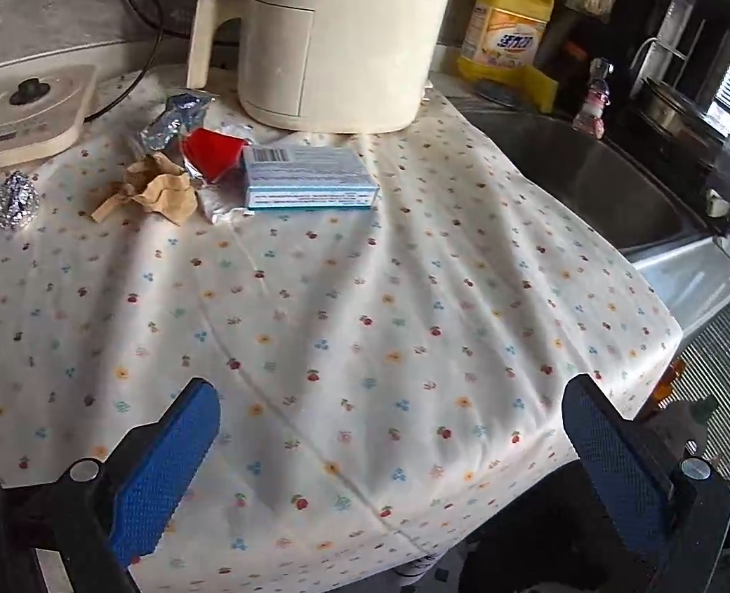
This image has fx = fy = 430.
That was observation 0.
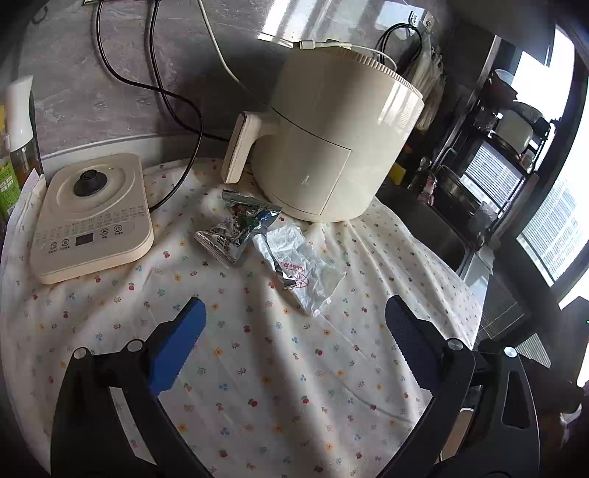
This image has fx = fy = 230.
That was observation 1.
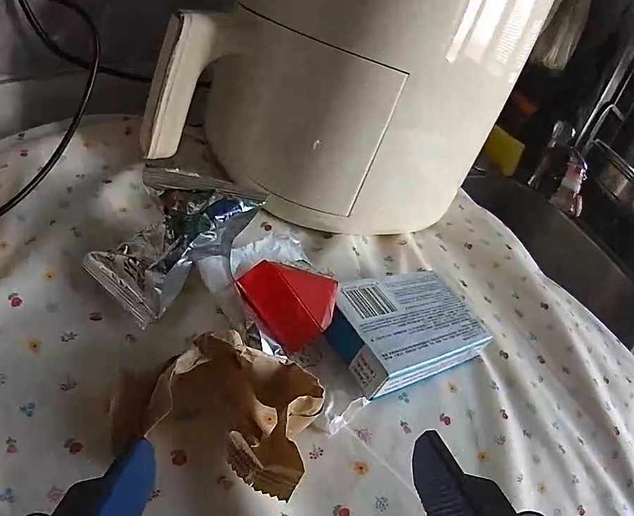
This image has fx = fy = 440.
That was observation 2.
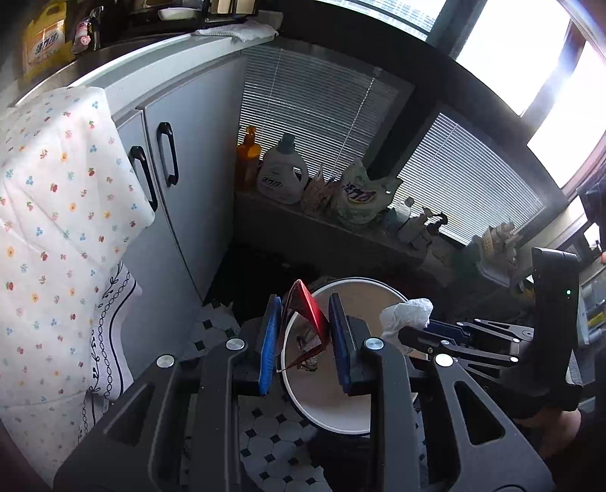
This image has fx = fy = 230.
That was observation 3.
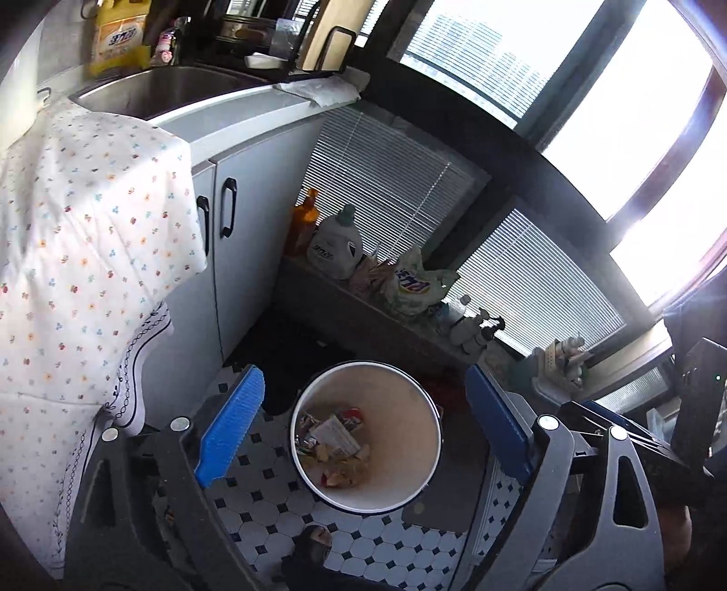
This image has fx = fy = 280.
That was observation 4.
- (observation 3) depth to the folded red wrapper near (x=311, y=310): 10.4 cm
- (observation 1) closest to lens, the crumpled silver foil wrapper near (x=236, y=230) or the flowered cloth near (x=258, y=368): the flowered cloth
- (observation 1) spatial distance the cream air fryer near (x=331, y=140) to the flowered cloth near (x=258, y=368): 25.9 cm
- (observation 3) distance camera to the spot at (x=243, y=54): 36.7 cm
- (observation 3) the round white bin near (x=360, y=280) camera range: 35.1 cm
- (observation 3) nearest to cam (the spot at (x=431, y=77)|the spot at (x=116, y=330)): the spot at (x=116, y=330)
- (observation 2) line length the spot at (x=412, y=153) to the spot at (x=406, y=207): 5.3 cm
